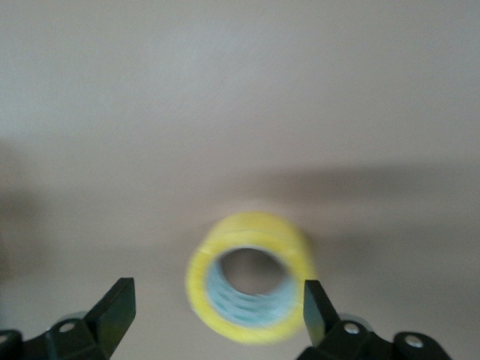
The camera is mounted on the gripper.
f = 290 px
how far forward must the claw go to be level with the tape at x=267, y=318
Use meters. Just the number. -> 0.069
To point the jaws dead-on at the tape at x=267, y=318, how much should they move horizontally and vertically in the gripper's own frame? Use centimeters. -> 3.3 right and 6.3 down
